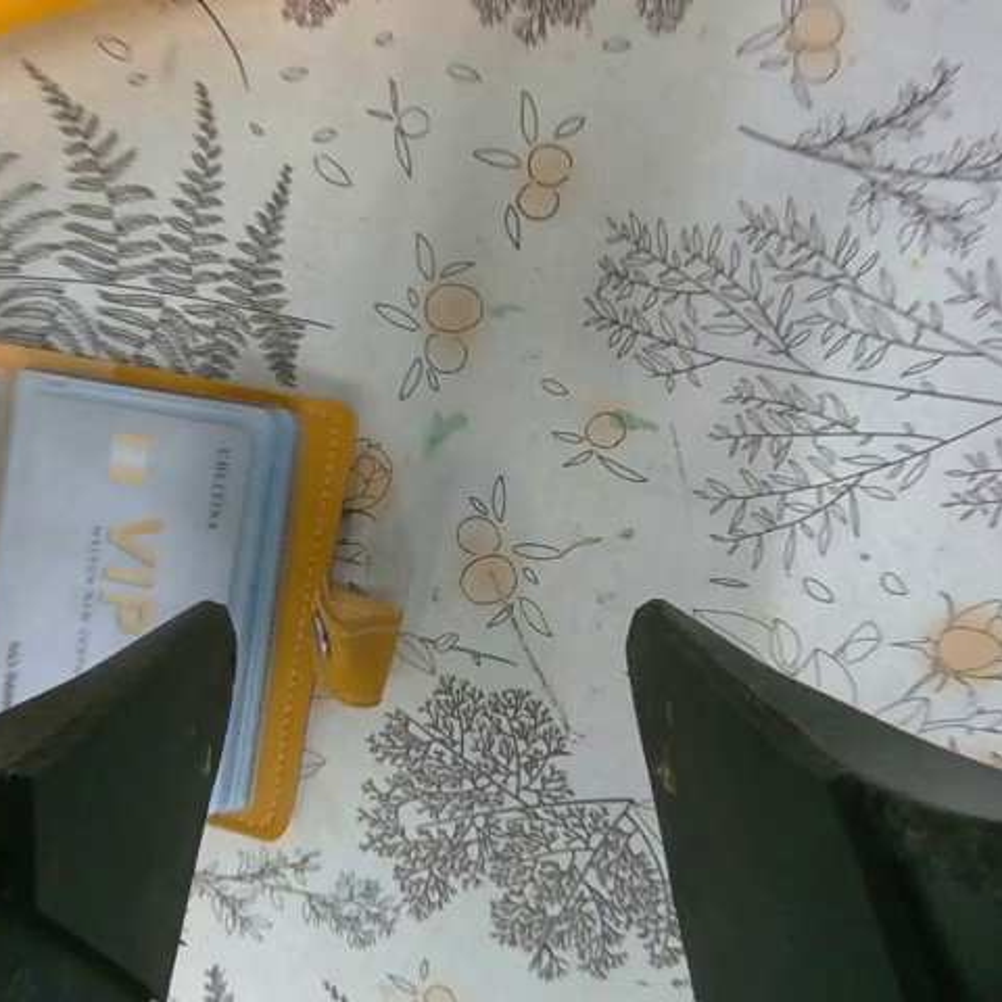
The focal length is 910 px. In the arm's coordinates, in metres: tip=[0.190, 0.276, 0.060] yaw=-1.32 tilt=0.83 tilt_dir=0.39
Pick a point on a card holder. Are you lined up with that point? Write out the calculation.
Card holder: pixel (337, 627)
Spot straight below the gripper: (470, 577)
Gap right in the image ≈ -0.028 m
Gap up in the image ≈ -0.008 m
Image right, in the arm's axes = (cos(yaw), sin(yaw)) = (cos(-1.32), sin(-1.32)) = (0.248, -0.969)
Image up, in the arm's axes = (-sin(yaw), cos(yaw)) = (0.969, 0.248)
Move = gap right · image right + gap up · image up = -0.028 · (0.248, -0.969) + (-0.008) · (0.969, 0.248) = (-0.015, 0.025) m
New position = tip + move = (0.190, 0.276) + (-0.015, 0.025) = (0.175, 0.301) m
Length of the move = √((-0.015)² + 0.025²) = 0.029 m
Lined up (within 0.02 m)? 0.029 ≥ 0.02, so no
